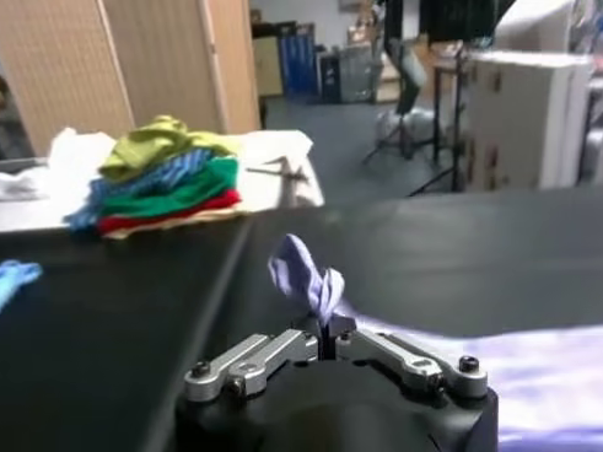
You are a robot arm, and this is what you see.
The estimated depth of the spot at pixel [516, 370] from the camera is 32.0 cm.
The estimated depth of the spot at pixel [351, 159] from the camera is 384.3 cm.
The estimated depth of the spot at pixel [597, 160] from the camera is 145.0 cm.
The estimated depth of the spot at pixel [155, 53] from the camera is 196.1 cm.
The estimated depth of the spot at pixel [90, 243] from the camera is 63.7 cm.
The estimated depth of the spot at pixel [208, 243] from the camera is 59.5 cm.
